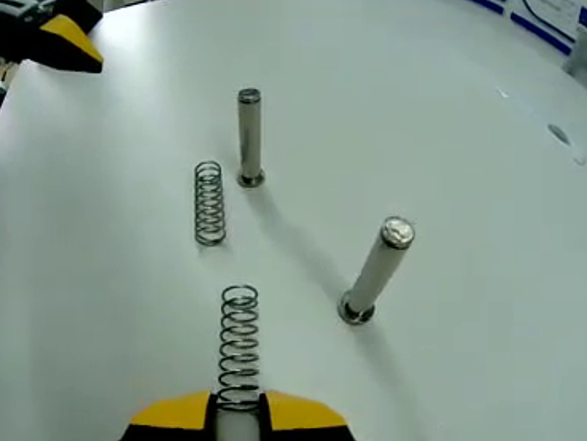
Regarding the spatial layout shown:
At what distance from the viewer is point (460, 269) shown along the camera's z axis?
17.0cm

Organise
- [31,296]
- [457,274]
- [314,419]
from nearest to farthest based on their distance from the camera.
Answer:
[314,419]
[31,296]
[457,274]

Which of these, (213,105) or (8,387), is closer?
(8,387)

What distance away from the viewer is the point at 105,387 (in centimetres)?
11.1

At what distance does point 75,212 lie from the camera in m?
0.170

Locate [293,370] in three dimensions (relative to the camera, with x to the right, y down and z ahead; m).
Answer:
(0.001, 0.061, 0.128)

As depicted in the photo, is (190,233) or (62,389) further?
(190,233)

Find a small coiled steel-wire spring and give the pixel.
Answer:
(237, 341)

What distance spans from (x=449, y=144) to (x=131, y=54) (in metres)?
0.354

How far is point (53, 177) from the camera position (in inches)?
7.42

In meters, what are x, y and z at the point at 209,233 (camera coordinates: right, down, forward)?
(-0.043, 0.006, 0.169)

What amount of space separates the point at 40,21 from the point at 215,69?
0.192 metres

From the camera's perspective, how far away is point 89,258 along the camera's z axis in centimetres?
15.1

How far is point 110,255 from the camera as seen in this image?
154mm

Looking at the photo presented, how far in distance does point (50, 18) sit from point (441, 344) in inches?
10.56

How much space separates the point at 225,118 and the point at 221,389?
0.190 m

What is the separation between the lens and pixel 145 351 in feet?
0.409

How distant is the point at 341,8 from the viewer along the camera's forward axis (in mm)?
522
